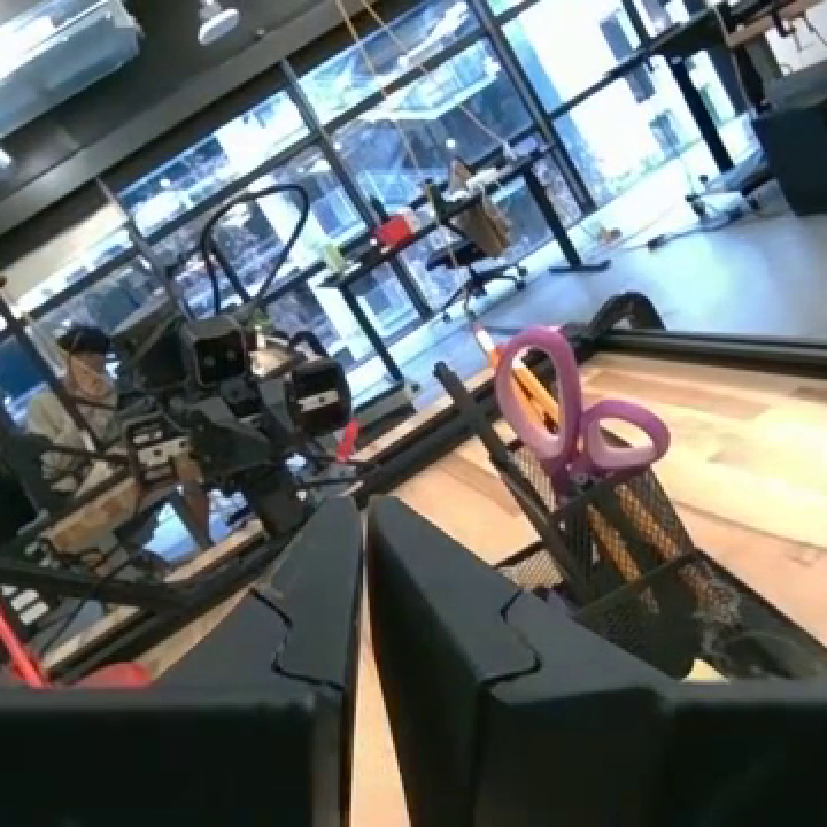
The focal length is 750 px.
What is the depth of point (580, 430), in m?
0.33
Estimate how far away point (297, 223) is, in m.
3.95
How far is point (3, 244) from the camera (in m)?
3.85
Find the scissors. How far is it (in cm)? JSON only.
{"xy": [575, 451], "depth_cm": 33.8}
